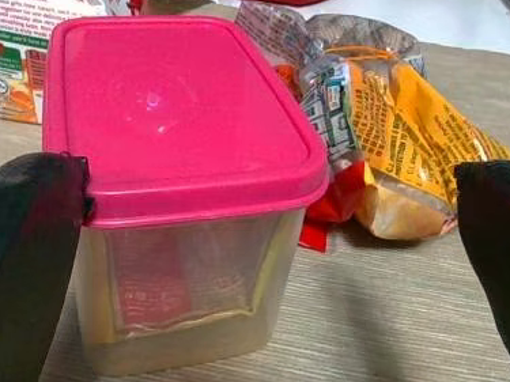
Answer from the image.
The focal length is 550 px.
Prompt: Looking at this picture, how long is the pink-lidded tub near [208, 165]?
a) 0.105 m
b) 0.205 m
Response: a

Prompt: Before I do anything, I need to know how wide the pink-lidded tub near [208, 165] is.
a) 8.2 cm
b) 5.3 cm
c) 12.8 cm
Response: b

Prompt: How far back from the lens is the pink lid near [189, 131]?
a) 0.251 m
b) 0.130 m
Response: b

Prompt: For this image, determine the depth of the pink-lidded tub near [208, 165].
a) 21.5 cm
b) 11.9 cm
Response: b

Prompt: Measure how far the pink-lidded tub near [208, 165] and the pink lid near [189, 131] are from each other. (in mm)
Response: 14 mm

